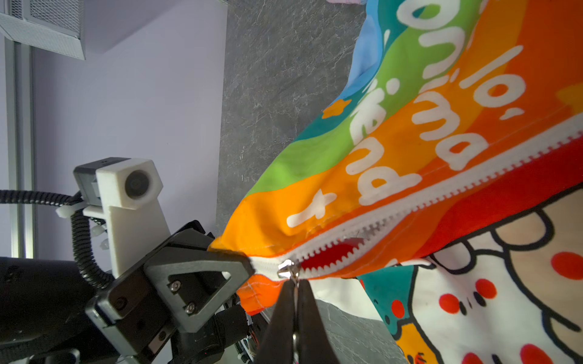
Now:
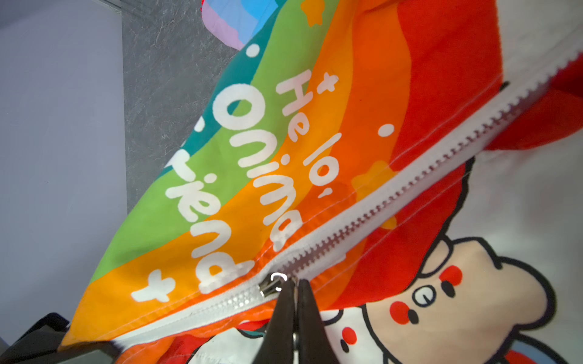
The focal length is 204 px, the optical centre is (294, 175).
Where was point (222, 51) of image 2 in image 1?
[325, 11]
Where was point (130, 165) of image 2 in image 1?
[224, 134]
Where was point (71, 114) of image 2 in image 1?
[186, 90]
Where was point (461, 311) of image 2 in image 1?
out of view
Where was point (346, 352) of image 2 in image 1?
[480, 302]
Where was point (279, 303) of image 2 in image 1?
on the gripper
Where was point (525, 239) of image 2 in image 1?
out of view
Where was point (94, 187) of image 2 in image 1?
[196, 152]
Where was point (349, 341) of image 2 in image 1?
[486, 291]
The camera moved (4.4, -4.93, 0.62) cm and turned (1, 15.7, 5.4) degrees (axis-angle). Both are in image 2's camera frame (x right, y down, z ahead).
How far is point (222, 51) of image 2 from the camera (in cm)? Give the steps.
Same point in image 1: (325, 11)
Lens distortion: small, but non-square pixels can throw off triangulation
Depth by eye ~ 28.8 cm
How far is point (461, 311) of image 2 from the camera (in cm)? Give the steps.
Same point in image 1: out of view, so can't triangulate
Depth by eye ~ 10.6 cm
